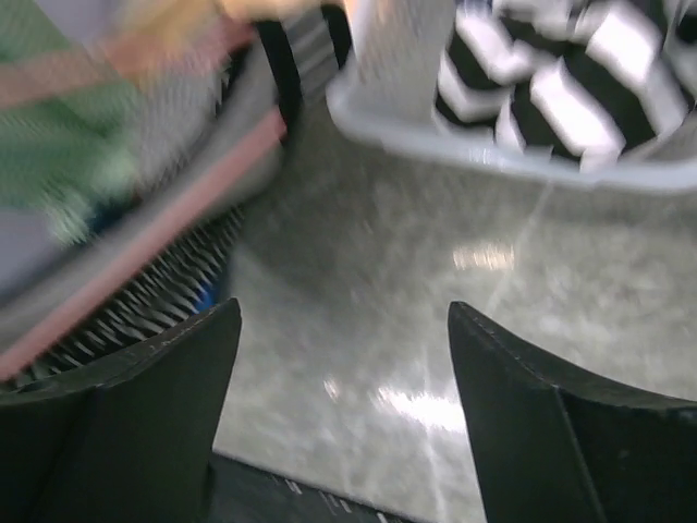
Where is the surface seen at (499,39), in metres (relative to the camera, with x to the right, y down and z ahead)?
(0.091, -0.141, 0.272)

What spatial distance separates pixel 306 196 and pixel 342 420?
23.1cm

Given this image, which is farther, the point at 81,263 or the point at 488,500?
the point at 81,263

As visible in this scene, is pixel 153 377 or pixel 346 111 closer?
pixel 153 377

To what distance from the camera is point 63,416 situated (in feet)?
0.203

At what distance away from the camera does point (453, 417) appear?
14.09 inches

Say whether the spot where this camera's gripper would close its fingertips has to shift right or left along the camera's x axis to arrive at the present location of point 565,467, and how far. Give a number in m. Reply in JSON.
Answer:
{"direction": "right", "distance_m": 0.037}

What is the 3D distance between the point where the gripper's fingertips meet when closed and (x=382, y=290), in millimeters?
257

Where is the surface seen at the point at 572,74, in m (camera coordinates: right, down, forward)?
(0.112, -0.096, 0.219)

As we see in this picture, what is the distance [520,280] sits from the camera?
34.6 centimetres

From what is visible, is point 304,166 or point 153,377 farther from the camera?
point 304,166

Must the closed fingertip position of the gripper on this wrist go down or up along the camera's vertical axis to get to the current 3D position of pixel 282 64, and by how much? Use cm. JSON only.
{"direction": "up", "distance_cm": 10.9}

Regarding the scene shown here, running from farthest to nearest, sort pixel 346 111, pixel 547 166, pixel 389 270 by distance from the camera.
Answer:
pixel 389 270 > pixel 346 111 > pixel 547 166

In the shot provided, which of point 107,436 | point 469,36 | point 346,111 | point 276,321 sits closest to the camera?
point 107,436

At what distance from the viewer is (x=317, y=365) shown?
43.0 cm

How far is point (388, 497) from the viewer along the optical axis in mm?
377

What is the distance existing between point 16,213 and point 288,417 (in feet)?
1.819

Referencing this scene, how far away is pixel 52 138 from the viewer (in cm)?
55.1

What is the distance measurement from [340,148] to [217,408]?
360 mm

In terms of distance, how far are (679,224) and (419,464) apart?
0.274 metres

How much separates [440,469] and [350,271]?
0.193 m

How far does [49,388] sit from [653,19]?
266mm

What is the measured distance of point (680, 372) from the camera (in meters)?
0.288

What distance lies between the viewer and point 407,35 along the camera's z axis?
40.3 cm

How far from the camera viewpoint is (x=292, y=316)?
0.452m

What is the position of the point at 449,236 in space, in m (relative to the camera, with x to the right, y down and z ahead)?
(0.082, -0.020, 0.379)

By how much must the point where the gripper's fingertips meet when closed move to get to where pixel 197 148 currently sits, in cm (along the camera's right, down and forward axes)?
(-7.1, -7.2, 5.6)
